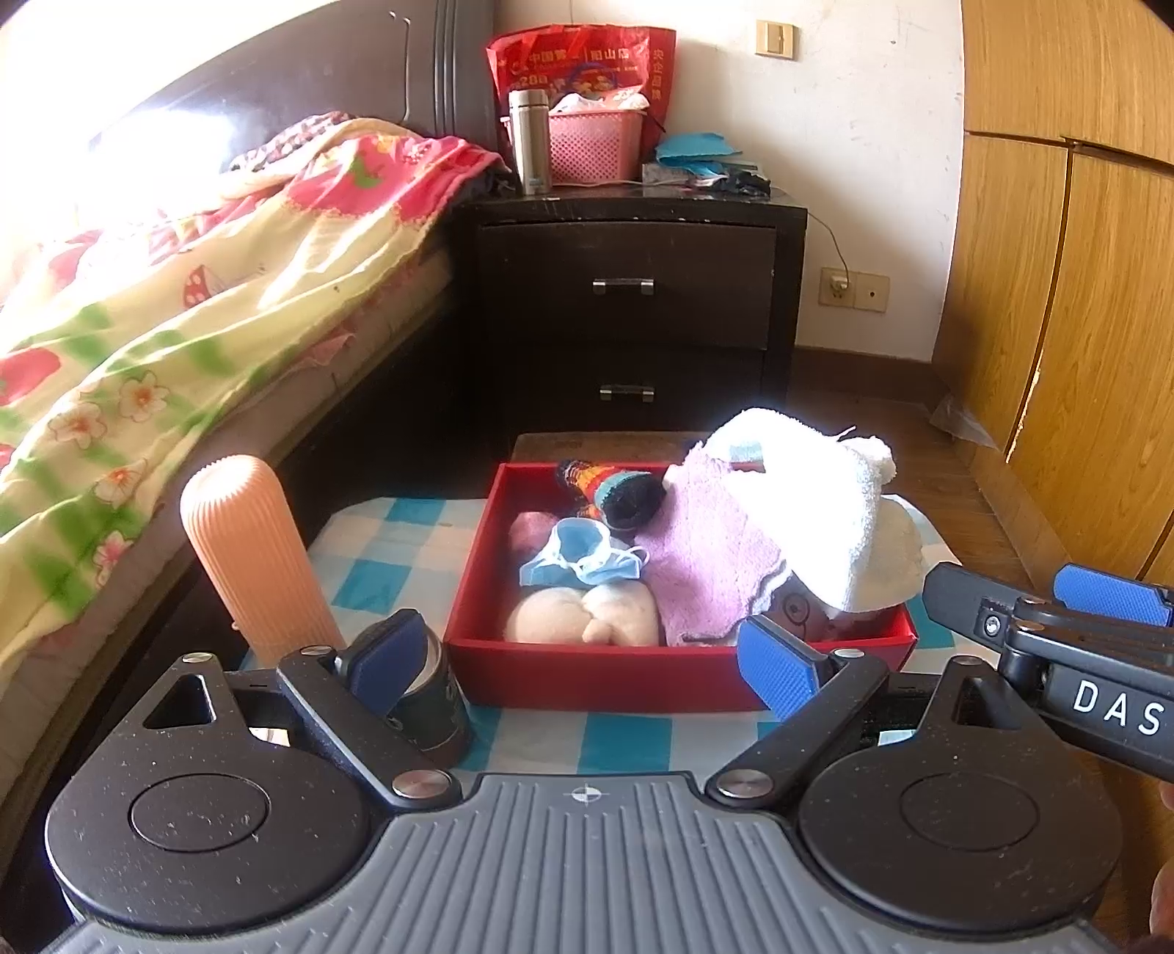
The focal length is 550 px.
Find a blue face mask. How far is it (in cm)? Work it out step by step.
Position in the image: (580, 555)
Endpoints: (540, 551), (646, 555)
Size in the image = √((646 − 540)² + (555 − 551)²) = 106 px
Real size ≈ 7.0 cm
Depth = focal length × real size ÷ size in the image = 550 × 7.0 ÷ 106 = 36.3 cm
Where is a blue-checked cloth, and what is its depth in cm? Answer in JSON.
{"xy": [385, 555], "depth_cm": 45.0}
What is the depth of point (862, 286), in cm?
104.6
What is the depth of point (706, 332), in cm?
79.0
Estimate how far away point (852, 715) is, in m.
0.07
